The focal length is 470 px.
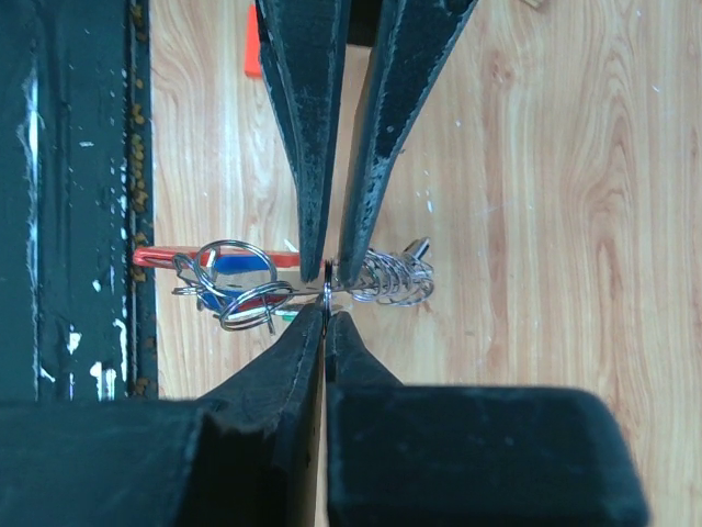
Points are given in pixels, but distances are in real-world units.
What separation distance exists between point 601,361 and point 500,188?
16.6cm

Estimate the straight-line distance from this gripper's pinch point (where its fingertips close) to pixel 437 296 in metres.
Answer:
0.236

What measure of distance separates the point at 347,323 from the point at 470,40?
12.96 inches

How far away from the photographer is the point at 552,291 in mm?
383

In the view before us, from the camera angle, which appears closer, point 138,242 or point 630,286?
point 138,242

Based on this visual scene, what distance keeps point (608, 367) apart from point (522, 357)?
0.246ft

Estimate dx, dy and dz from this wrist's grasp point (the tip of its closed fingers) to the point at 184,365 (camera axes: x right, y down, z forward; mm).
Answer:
(-117, 59, 202)

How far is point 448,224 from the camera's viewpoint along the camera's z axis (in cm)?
37.4

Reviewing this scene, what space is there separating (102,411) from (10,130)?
0.394 metres

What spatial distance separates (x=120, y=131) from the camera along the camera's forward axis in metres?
0.348

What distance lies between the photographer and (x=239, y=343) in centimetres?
35.6

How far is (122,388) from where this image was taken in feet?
1.140

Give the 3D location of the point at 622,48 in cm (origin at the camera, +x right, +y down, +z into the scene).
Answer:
(22.7, -17.9, 39.1)

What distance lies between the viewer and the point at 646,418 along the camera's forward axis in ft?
1.286

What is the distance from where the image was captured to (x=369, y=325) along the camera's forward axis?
0.367 meters

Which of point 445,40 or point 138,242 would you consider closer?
point 445,40

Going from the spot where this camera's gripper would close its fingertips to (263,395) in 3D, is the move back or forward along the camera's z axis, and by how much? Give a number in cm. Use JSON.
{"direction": "back", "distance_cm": 6.9}

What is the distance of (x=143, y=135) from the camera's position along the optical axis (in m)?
0.352

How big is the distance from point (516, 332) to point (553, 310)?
3.6 cm

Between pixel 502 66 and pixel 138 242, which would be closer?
pixel 138 242

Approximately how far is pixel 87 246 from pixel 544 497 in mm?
378

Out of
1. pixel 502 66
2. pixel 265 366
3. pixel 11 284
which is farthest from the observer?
pixel 502 66

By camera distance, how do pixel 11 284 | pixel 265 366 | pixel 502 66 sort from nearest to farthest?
1. pixel 265 366
2. pixel 11 284
3. pixel 502 66

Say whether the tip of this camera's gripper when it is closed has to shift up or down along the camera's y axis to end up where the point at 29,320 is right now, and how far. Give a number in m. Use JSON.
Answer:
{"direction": "down", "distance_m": 0.024}

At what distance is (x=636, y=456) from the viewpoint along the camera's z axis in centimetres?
39.1

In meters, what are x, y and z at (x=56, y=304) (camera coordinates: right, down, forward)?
(-0.217, 0.030, 0.341)

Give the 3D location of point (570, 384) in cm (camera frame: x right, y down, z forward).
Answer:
(18.0, 9.9, 38.5)
